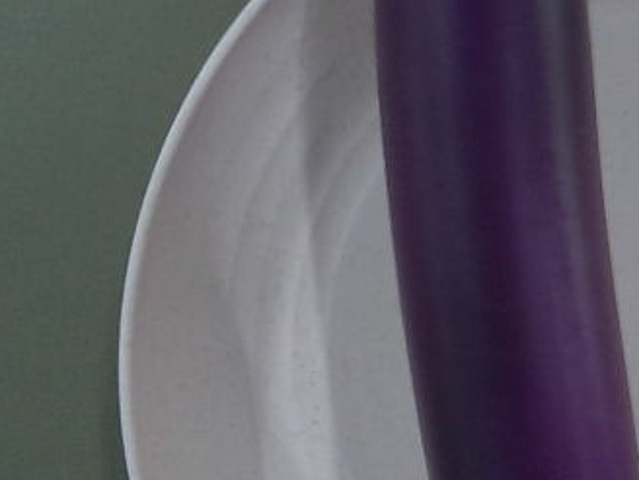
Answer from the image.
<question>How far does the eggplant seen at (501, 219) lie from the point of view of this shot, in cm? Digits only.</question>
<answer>15.7</answer>
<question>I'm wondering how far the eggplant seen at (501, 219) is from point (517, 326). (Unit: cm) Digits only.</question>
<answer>1.9</answer>
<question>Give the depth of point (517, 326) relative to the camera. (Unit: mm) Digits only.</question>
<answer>157</answer>
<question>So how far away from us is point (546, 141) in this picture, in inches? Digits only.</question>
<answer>6.3</answer>
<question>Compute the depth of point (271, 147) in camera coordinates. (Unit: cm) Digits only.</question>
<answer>20.0</answer>
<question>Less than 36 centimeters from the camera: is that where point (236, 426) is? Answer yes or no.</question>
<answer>Yes.</answer>
